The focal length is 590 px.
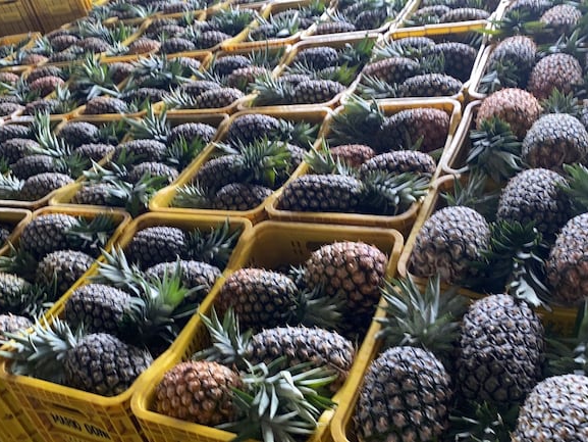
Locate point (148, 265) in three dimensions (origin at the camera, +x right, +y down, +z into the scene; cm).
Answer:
(-52, 16, 209)

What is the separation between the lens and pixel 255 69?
10.6ft

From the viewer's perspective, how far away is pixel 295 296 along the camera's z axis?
1.77m

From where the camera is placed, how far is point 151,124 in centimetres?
284

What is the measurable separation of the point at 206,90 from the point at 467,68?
1343 mm

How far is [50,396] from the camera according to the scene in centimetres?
159

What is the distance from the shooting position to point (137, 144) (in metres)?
2.73

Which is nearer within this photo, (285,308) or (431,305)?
(431,305)

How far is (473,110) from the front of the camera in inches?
93.1

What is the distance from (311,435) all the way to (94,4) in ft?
16.3

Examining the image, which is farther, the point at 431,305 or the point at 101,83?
the point at 101,83

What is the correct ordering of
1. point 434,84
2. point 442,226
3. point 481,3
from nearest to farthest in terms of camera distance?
point 442,226, point 434,84, point 481,3

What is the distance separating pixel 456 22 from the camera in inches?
124

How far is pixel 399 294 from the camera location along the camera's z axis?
5.14 feet

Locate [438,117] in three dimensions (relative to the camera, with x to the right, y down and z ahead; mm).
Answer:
(574, -409, 2366)

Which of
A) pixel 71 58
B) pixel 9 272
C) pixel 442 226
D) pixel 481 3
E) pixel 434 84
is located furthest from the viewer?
pixel 71 58

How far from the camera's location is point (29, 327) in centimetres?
191

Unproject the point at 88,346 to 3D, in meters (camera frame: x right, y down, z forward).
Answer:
(-0.58, 0.35, 1.64)

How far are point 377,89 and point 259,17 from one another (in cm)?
154

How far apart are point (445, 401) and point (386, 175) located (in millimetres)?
940

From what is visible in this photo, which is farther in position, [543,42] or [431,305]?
[543,42]

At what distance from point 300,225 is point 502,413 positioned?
3.02 feet

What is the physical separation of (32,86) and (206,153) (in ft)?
6.39
